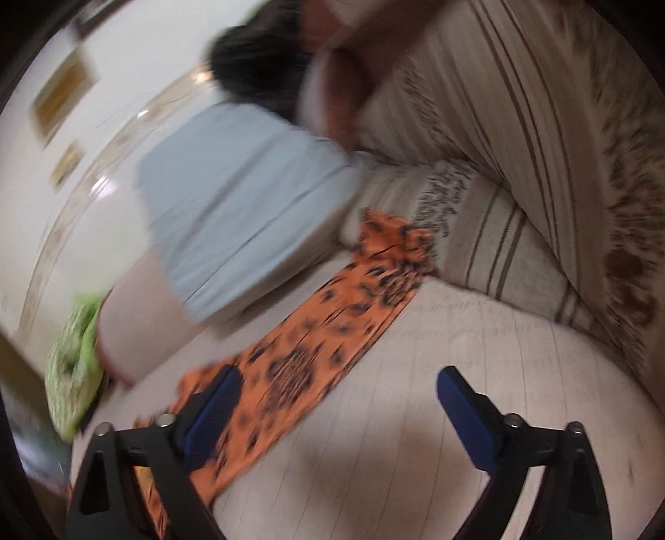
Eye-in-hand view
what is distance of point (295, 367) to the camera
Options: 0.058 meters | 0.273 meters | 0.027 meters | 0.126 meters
0.273 meters
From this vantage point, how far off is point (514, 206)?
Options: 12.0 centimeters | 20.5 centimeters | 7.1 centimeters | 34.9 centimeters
20.5 centimeters
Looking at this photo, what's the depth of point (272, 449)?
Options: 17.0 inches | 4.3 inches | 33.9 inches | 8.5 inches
8.5 inches
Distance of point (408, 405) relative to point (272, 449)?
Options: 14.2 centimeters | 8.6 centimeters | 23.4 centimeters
14.2 centimeters
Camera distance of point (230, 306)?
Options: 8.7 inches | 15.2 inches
15.2 inches
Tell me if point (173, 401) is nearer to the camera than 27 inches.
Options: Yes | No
Yes
